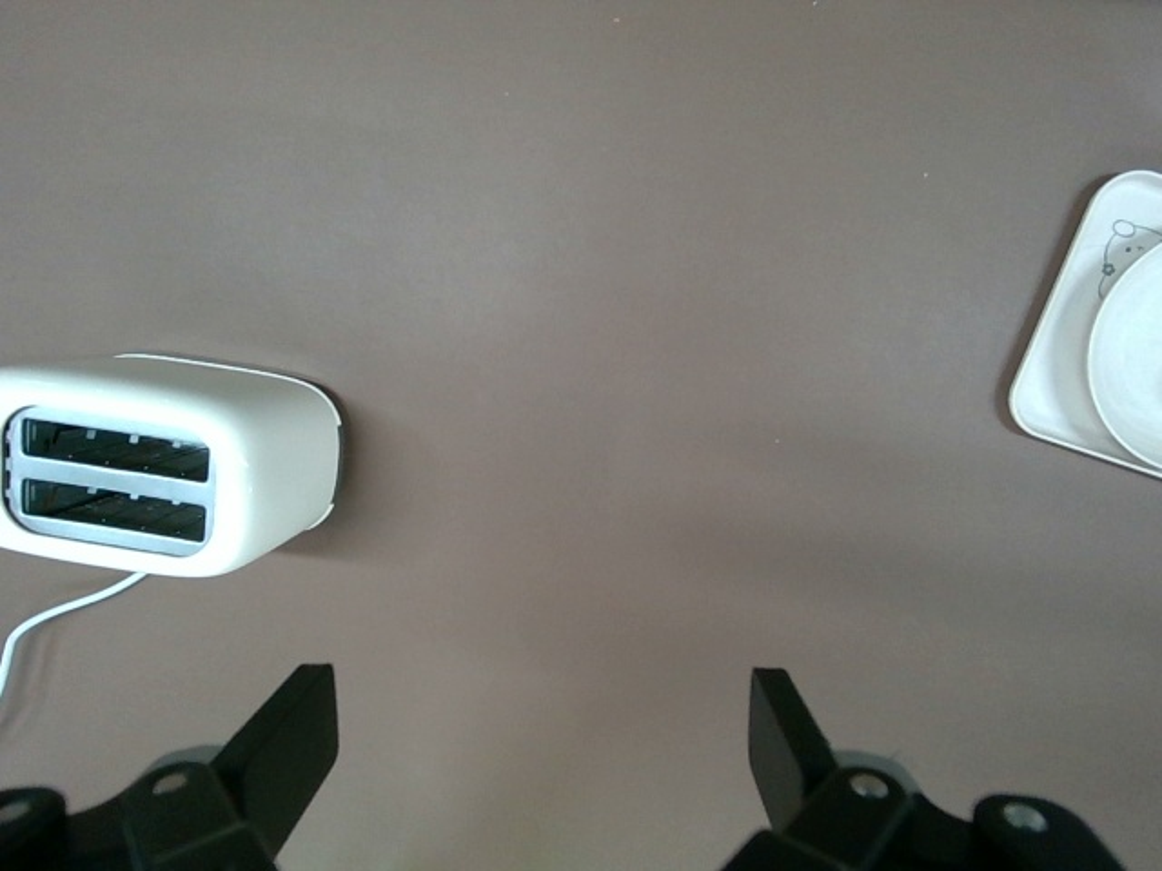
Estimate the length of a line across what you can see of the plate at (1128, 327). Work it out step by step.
Actual span ≈ 13.9 cm
Edges: (1124, 273), (1124, 447)
Apparent span = 447 − 273 = 174 px
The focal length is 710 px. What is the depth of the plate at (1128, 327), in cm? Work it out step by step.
Depth = focal length × actual span / apparent span = 710 × 13.9 / 174 = 56.7 cm
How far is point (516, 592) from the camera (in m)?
0.631
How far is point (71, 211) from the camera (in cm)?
59.7
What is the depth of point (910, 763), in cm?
63.8
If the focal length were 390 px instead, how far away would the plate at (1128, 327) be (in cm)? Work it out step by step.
Depth = focal length × actual span / apparent span = 390 × 13.9 / 174 = 31.2 cm
